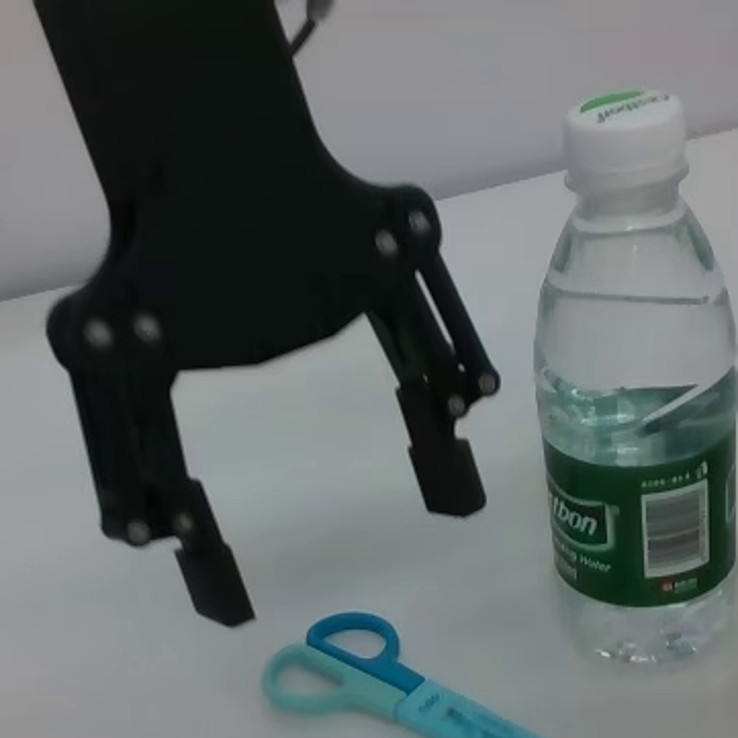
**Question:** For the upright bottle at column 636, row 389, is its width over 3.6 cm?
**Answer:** yes

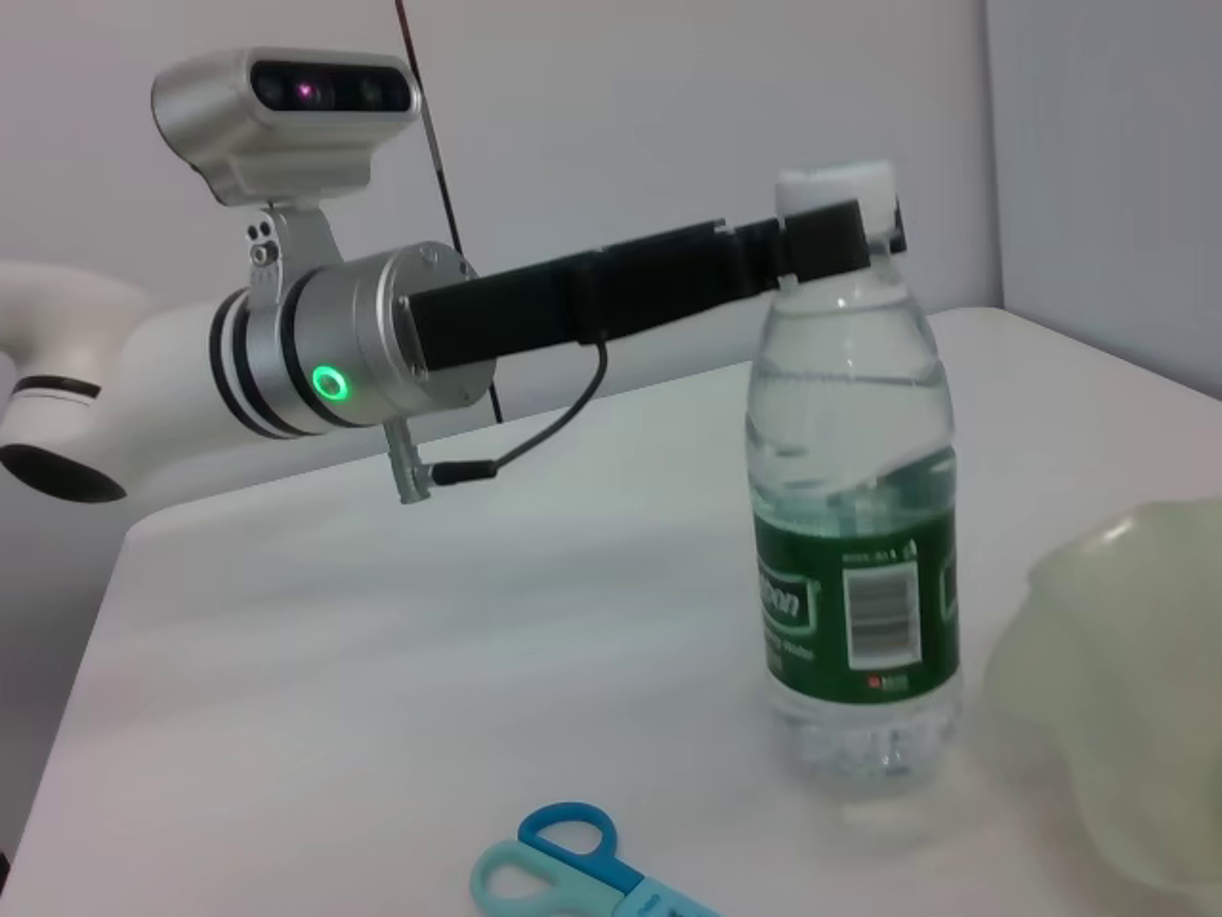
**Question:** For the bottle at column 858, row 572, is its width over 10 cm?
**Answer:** no

